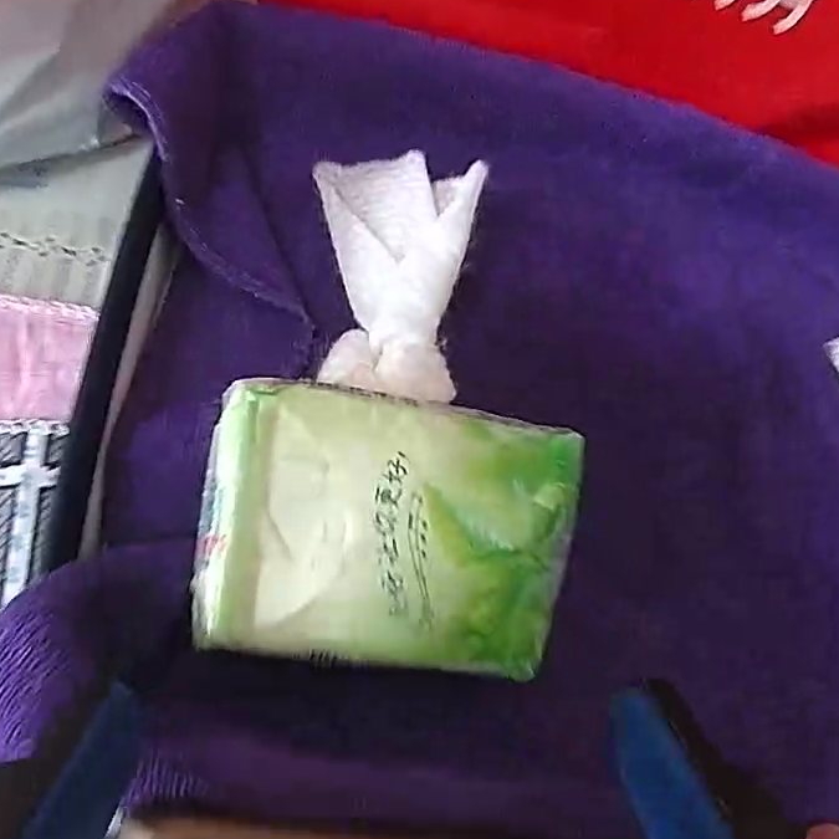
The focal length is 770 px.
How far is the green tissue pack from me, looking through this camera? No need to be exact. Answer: ~14 centimetres
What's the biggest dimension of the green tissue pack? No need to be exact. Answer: ~7 centimetres
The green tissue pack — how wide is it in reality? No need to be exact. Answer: ~5 centimetres
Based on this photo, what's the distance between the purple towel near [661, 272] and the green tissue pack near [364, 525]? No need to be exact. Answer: ~15 centimetres
